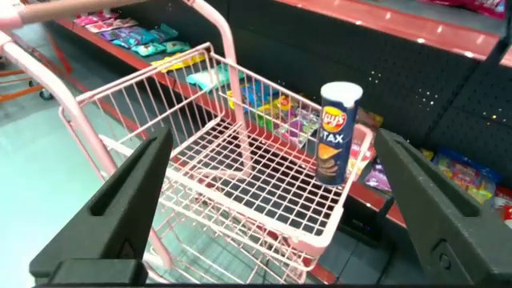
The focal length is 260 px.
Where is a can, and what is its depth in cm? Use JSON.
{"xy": [342, 93], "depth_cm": 44.1}
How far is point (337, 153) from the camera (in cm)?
49.1
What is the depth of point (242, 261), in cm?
98.7
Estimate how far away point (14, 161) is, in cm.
131.9
